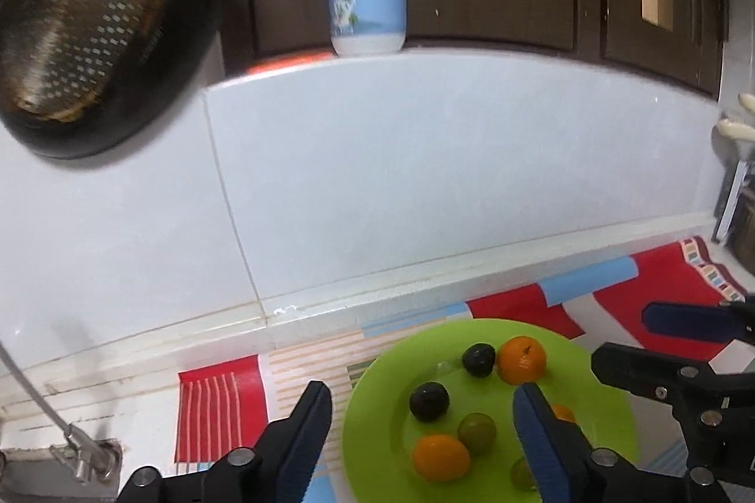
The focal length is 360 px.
What's the minimum gripper opening that fits around the dark fruit at pixel <431, 399>? Give it in metres.
0.030 m
